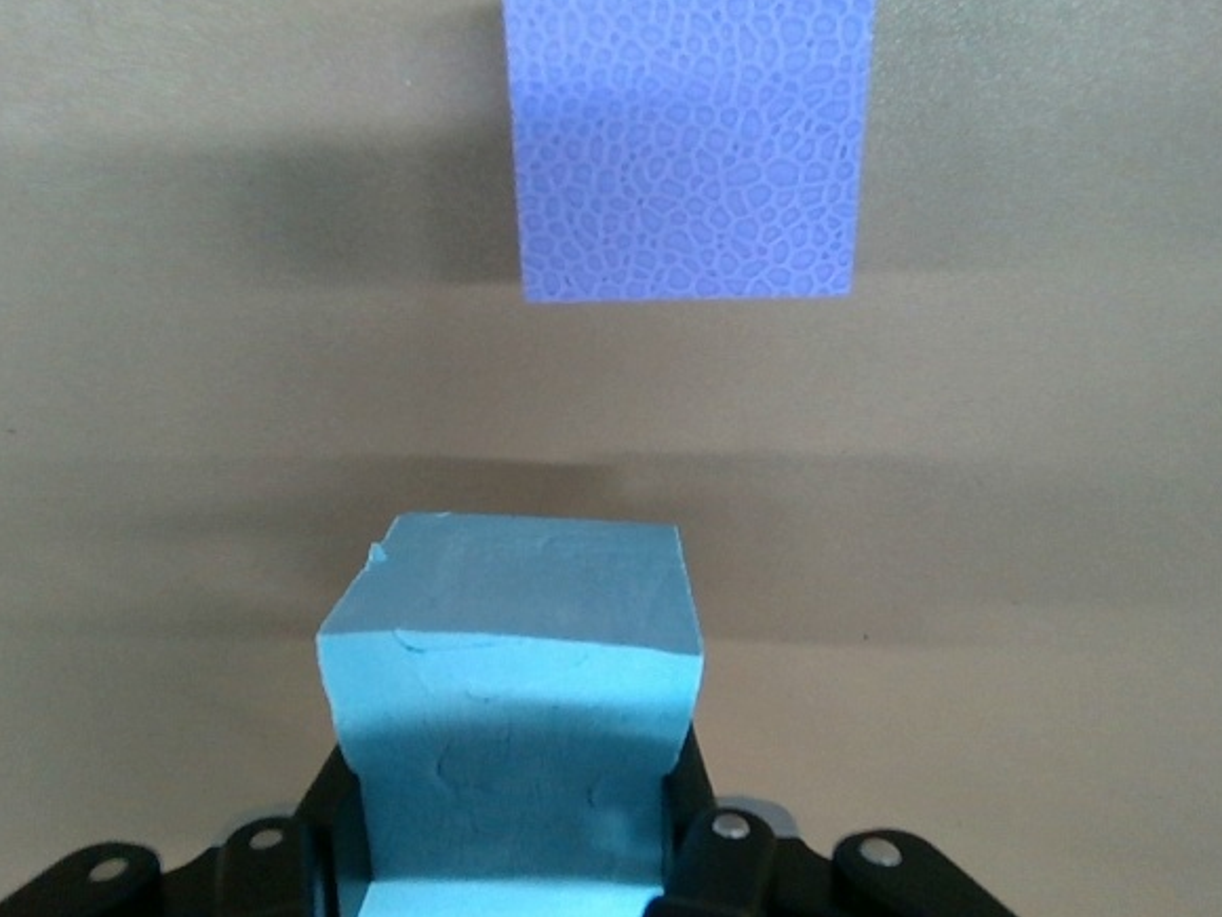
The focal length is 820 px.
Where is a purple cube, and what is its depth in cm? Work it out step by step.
Location: (692, 125)
Edge pixels: (513, 129), (864, 129)
Apparent size = 864 - 513 = 351 px
True size ≈ 5.7 cm
Distance from the camera = focal length × true size / apparent size = 820 × 5.7 / 351 = 13.3 cm
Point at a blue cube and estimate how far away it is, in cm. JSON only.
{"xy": [515, 736], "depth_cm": 13.0}
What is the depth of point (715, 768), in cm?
26.9
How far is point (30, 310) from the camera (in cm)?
22.4
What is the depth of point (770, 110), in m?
0.132
